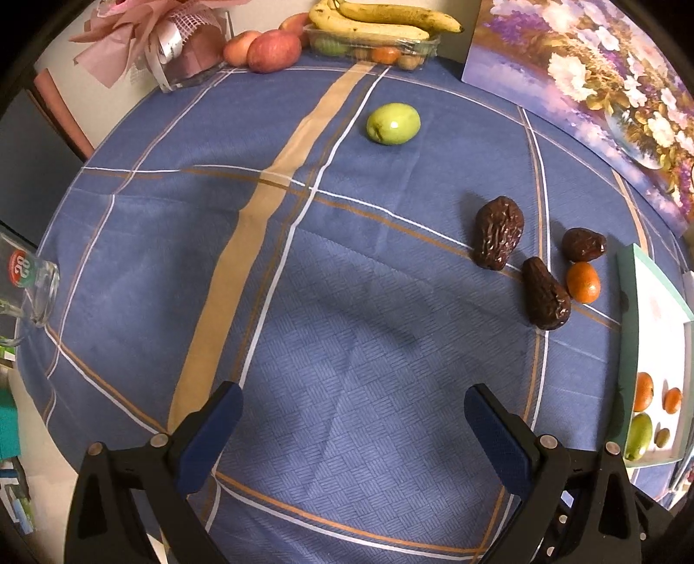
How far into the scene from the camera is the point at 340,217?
0.18m

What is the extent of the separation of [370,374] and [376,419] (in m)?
0.03

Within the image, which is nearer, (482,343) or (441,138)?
(482,343)

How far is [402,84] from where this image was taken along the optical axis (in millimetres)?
235

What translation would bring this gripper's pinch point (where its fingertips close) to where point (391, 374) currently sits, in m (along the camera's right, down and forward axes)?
(0.024, 0.006, 0.023)

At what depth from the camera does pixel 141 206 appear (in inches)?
7.28

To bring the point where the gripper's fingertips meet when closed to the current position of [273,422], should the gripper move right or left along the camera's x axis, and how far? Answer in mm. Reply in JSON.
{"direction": "left", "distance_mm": 46}

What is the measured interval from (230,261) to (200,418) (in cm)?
12.3

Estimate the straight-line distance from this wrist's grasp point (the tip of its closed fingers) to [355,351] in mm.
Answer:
27

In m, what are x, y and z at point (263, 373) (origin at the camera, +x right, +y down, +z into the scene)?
(-0.053, 0.042, 0.152)

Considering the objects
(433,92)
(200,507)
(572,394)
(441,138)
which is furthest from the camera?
(433,92)

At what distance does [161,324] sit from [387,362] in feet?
0.53

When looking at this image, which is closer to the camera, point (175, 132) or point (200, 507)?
point (200, 507)

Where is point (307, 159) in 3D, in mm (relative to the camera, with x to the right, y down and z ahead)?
(-36, -121, 194)

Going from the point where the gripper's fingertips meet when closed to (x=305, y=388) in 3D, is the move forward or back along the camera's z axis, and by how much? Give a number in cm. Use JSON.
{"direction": "forward", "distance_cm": 1.9}

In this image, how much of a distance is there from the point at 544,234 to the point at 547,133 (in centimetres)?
20.1

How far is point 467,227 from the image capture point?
18.1 centimetres

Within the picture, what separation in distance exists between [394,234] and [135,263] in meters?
0.21

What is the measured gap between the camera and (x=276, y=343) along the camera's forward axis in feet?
0.51

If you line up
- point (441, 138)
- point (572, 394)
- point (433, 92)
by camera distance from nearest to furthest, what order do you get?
point (572, 394), point (441, 138), point (433, 92)

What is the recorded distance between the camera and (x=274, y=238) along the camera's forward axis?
0.17m

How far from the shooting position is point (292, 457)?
0.454 ft

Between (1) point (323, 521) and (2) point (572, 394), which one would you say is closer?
(1) point (323, 521)

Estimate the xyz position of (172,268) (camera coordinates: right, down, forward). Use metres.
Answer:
(-0.135, -0.028, 0.168)

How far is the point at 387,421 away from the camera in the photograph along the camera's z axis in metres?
0.15

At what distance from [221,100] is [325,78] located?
133mm

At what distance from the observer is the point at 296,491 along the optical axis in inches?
5.19
